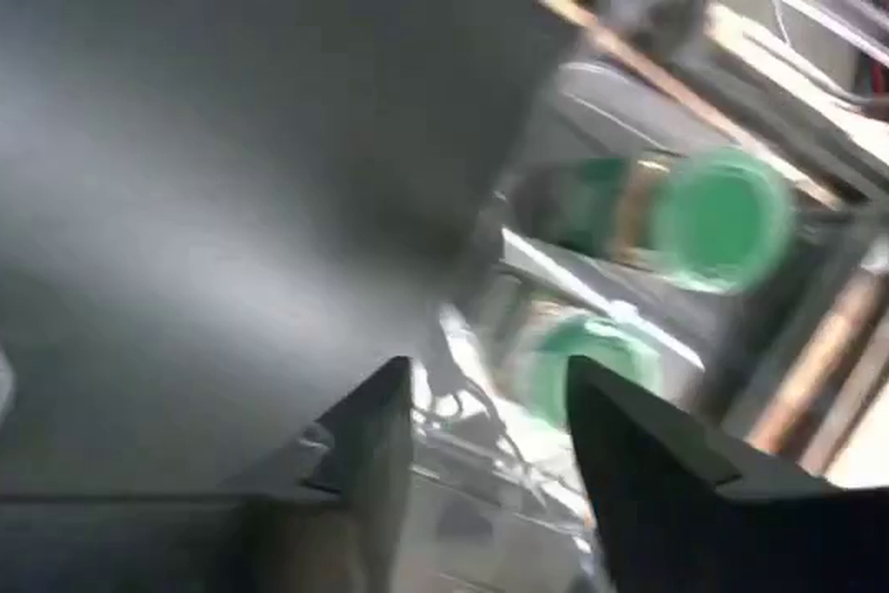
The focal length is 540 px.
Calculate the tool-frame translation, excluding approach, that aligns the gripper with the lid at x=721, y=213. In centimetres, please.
7.3 centimetres to the right, 2.1 centimetres up
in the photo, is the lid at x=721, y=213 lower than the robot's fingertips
no
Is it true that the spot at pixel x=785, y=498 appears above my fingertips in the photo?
no
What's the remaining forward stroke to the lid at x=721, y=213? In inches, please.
~2.6 inches
